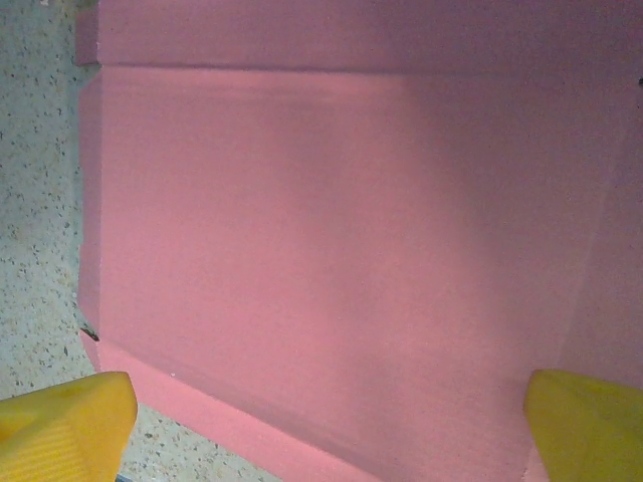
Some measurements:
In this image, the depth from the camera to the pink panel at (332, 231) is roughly 13.9 cm.
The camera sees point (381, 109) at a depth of 12.6 cm.
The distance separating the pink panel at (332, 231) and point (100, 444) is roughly 8.9 cm.
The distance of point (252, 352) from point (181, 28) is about 13.6 cm.
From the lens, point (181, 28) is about 16.0 cm away.
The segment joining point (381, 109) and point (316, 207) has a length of 3.9 cm.
